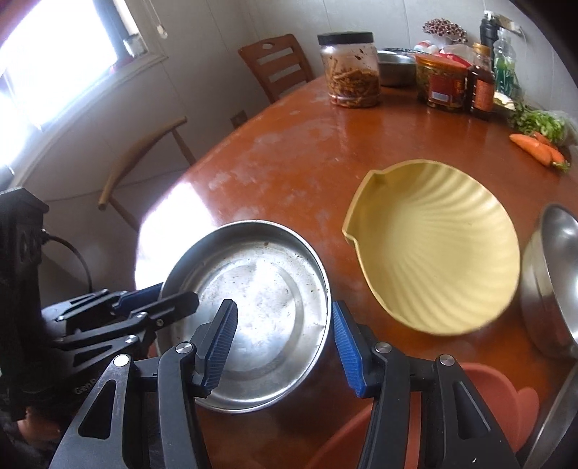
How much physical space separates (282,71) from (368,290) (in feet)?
4.029

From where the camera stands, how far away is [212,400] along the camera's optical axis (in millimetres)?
112

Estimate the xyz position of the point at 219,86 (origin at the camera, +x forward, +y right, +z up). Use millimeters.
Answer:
(911, -341, 842)

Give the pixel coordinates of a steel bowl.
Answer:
(553,274)

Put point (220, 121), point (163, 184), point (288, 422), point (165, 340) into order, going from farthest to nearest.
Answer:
point (220, 121) → point (163, 184) → point (165, 340) → point (288, 422)

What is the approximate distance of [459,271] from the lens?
12.8cm

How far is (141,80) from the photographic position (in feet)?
1.910

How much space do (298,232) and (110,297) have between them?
17.4 centimetres

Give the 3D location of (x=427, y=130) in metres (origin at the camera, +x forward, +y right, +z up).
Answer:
(0.238, 0.205, 0.167)

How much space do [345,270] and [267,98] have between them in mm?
1428

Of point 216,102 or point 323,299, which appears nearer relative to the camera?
point 323,299

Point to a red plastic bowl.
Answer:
[488, 397]

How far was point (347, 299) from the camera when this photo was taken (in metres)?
0.149

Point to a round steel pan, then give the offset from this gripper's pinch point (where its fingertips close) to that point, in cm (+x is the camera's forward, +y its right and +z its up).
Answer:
(267, 289), offset (2.9, -1.3, 0.6)

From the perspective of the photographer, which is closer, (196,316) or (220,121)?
(196,316)

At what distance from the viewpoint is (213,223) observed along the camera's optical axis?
230 millimetres

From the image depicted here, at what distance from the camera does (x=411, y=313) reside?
0.388 feet

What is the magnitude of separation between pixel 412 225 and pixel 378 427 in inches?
6.25

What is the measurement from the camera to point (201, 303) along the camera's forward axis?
0.172m

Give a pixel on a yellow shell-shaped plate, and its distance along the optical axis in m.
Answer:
(434, 245), 0.147 m

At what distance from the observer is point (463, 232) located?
143 mm
